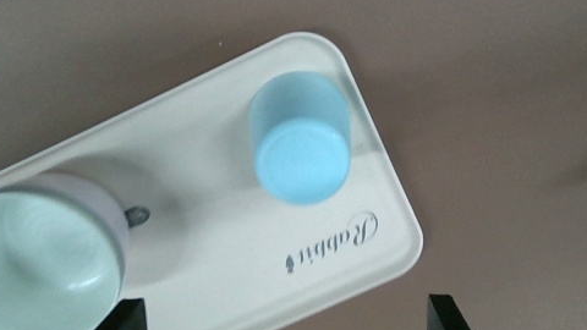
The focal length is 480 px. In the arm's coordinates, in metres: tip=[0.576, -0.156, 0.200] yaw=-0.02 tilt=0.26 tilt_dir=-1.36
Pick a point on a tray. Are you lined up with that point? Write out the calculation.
Tray: at (230, 264)
Where the gripper would land: (288, 166)
Gap right in the picture ≈ -0.053 m
Gap up in the picture ≈ -0.123 m
Picture right, in the arm's axes = (cos(yaw), sin(yaw)) = (cos(-0.02), sin(-0.02)) = (1.000, -0.020)
Picture up, in the arm's axes = (-sin(yaw), cos(yaw)) = (0.020, 1.000)
Move = gap right * picture right + gap up * picture up = -0.053 * (1.000, -0.020) + (-0.123) * (0.020, 1.000) = (-0.055, -0.122) m
Goal = tip + move = (0.576, -0.156) + (-0.055, -0.122) = (0.521, -0.278) m
Distance to move = sqrt((-0.055)^2 + (-0.122)^2) = 0.134 m
Lined up (within 0.02 m)? 0.134 >= 0.02, so no
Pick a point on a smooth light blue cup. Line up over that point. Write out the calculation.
Smooth light blue cup: at (300, 117)
Where the gripper would land: (288, 166)
Gap right in the picture ≈ 0.007 m
Gap up in the picture ≈ 0.027 m
Picture right, in the arm's axes = (cos(yaw), sin(yaw)) = (cos(-0.02), sin(-0.02)) = (1.000, -0.020)
Picture up, in the arm's axes = (-sin(yaw), cos(yaw)) = (0.020, 1.000)
Move = gap right * picture right + gap up * picture up = 0.007 * (1.000, -0.020) + 0.027 * (0.020, 1.000) = (0.008, 0.027) m
Goal = tip + move = (0.576, -0.156) + (0.008, 0.027) = (0.584, -0.129) m
Distance to move = sqrt(0.008^2 + 0.027^2) = 0.028 m
Lined up already (within 0.02 m)? 0.028 >= 0.02, so no
